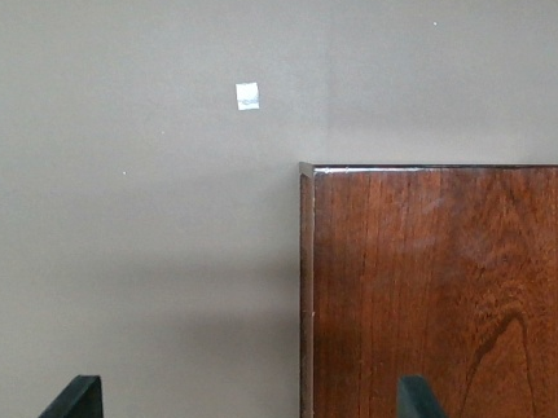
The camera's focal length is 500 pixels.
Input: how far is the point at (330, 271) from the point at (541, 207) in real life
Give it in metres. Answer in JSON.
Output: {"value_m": 0.17}
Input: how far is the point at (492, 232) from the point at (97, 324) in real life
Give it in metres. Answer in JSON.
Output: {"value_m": 0.45}
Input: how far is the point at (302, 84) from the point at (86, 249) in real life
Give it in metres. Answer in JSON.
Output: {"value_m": 0.31}
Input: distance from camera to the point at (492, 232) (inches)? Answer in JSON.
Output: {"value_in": 15}
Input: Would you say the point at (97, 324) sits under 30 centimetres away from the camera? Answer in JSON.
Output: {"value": false}
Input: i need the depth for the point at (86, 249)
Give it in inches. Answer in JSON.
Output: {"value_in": 23}
